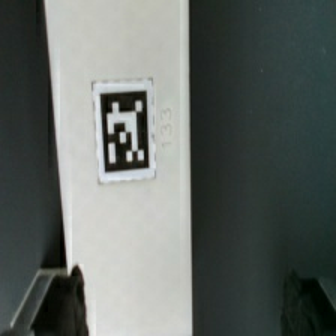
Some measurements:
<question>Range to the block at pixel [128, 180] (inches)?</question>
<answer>4.2 in</answer>
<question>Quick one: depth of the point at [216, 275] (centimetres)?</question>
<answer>15.2 cm</answer>
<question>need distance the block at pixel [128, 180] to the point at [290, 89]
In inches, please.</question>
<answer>3.9 in</answer>
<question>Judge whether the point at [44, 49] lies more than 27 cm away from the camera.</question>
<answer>No</answer>
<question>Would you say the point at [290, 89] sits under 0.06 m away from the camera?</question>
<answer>No</answer>
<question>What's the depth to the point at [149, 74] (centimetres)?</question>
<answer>10.2 cm</answer>
